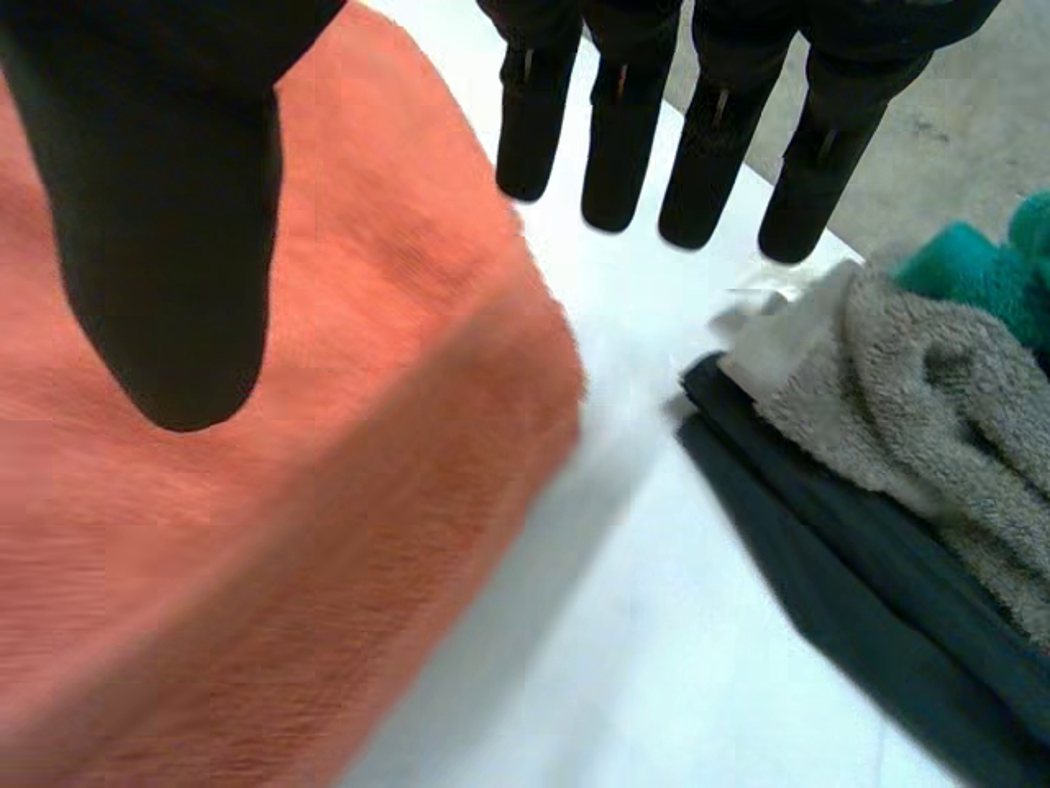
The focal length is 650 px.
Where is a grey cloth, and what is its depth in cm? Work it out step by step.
Location: (909, 393)
Endpoints: (893, 495), (1018, 343)
Span in the image = sqrt((1018 - 893)^2 + (495 - 343)^2) = 197 px
True span ≈ 6.5 cm
Depth = focal length * true span / span in the image = 650 * 6.5 / 197 = 21.4 cm
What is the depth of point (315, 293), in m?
0.237
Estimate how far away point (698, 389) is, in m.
0.273
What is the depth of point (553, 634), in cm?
20.2
